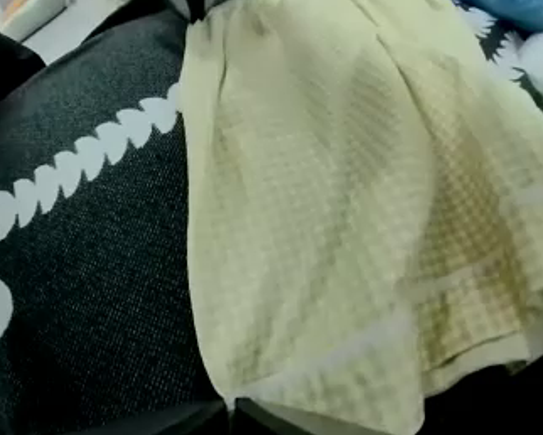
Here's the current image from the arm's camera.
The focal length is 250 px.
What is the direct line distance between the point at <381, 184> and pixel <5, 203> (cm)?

around 25.0 centimetres

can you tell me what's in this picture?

a pale yellow piece of fabric with a small check texture is draped over a dark surface with white scalloped patterns, with dark gripper tips at the bottom edge.

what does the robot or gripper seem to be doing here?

probably picking up or handling a piece of fabric

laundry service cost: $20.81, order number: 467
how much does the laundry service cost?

$20.81

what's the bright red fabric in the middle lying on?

the fabric in the middle is pale yellow, not red, and it's lying on a dark surface with white patterns.

